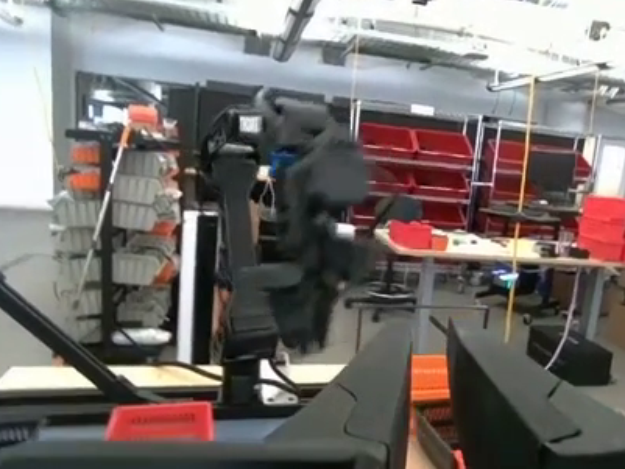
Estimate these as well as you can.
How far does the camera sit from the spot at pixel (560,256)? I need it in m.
I'd say 2.523 m.
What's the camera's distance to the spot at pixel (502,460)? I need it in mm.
That's 68 mm.
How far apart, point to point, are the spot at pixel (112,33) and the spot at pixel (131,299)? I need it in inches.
~121.9 in
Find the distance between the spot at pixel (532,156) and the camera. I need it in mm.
About 3603 mm from the camera.
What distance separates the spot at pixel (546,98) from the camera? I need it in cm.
462.2 cm from the camera.
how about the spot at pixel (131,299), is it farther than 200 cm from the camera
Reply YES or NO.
YES
